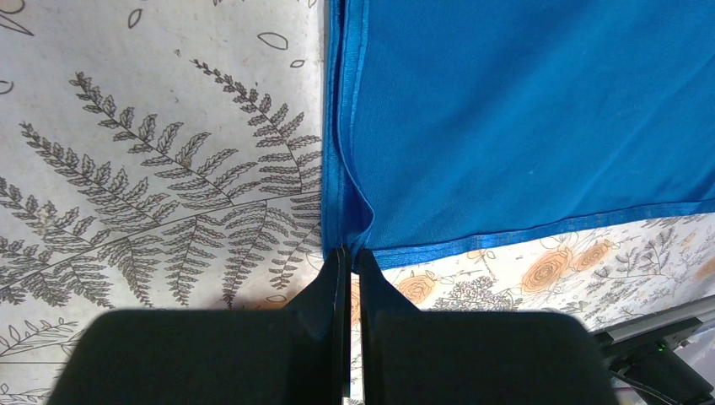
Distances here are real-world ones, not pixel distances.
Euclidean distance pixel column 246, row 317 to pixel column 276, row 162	3.8 in
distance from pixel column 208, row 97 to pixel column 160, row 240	2.2 in
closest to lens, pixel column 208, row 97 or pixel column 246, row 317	pixel column 246, row 317
